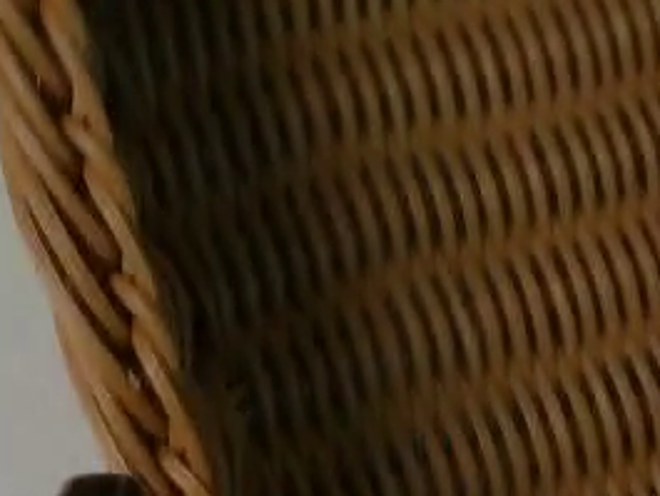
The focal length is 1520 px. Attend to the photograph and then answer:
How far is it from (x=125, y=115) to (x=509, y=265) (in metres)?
0.08

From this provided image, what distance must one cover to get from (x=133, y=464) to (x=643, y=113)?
0.15 metres

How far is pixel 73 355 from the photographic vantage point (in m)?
0.22

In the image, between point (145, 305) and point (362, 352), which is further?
point (362, 352)

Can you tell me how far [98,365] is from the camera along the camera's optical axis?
0.711 feet

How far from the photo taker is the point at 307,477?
283 mm

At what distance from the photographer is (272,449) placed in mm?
281

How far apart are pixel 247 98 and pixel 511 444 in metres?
0.08

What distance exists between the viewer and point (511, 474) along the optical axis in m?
0.30

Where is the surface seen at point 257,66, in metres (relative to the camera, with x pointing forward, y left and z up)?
(0.291, 0.014, 0.035)

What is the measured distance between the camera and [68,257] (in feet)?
0.71

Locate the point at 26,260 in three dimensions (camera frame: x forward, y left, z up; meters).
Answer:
(0.279, 0.056, -0.002)

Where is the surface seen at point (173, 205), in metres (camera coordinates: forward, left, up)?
(0.280, 0.029, 0.008)

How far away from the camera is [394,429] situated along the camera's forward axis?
291mm

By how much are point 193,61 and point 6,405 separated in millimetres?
72

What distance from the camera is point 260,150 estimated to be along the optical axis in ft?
0.95

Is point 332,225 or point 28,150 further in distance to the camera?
point 332,225

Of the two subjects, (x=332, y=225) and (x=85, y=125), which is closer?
(x=85, y=125)

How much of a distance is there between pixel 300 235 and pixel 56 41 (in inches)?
3.28

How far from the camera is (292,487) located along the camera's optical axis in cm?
28.2

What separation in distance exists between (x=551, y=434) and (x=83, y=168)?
12.5 centimetres
